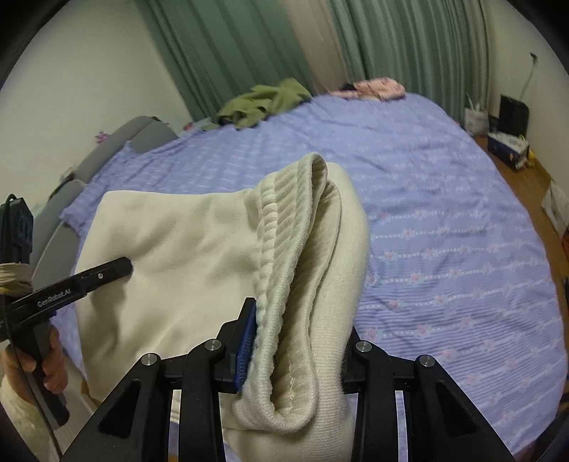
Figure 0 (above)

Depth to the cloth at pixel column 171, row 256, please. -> 0.177 m.
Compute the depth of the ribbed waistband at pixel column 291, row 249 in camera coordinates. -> 0.103 m.
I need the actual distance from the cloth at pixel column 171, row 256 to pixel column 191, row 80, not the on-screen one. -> 2.495 m.
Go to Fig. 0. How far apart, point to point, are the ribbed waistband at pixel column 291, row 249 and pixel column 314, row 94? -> 2.168 m.
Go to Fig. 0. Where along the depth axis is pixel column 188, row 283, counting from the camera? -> 0.170 m.
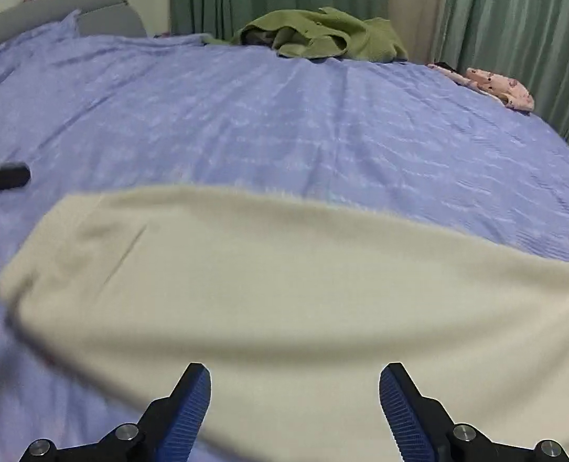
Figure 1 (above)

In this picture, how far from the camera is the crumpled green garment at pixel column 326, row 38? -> 0.921 m.
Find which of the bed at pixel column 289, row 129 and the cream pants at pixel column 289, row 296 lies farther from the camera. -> The bed.
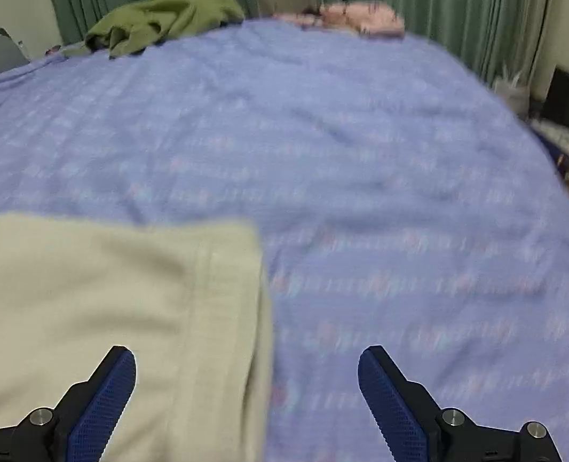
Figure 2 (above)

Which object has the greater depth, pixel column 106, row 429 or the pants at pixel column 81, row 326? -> The pants at pixel column 81, row 326.
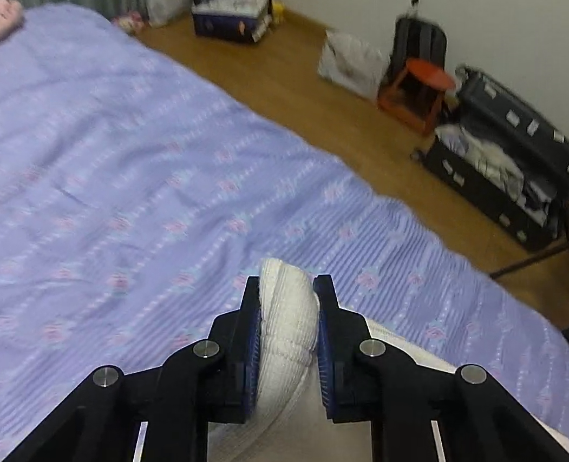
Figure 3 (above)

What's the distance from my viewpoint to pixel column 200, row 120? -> 0.452 m.
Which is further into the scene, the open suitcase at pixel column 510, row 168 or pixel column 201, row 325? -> The open suitcase at pixel column 510, row 168.
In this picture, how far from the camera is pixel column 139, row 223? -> 0.340 m.
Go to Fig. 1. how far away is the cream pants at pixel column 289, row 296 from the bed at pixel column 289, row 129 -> 0.302 m.
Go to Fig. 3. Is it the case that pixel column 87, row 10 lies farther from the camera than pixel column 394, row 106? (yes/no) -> No.
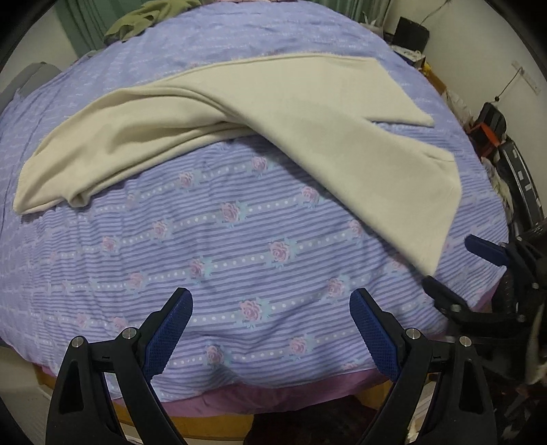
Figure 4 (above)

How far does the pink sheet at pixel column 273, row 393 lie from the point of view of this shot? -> 0.208 m.
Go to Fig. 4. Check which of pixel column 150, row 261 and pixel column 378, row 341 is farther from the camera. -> Pixel column 150, row 261.
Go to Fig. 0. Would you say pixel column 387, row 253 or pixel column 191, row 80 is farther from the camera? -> Pixel column 191, row 80.
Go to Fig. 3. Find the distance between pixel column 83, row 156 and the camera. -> 0.372 m.
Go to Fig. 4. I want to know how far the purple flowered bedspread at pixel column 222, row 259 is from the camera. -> 0.204 m.
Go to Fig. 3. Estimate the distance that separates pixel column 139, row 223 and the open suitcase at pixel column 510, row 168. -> 1.266 m.
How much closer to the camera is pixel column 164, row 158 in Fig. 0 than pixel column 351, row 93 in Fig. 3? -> 0.424 m.
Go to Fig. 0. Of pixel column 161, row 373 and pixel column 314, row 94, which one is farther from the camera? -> Pixel column 314, row 94.
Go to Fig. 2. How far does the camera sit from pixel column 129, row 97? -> 0.549 m.
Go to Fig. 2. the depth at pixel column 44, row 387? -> 0.182 m.
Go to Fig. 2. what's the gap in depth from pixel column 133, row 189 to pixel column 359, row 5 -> 0.616 m.
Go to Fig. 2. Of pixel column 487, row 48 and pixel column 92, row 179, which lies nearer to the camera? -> Pixel column 92, row 179.
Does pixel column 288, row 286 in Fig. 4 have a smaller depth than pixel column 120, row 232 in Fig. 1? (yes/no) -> Yes.
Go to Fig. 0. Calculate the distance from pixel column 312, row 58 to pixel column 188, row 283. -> 2.140 m.
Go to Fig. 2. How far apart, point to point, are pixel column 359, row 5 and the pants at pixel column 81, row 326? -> 1.256 m.
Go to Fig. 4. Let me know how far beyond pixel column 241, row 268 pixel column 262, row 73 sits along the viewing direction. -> 0.089 m.
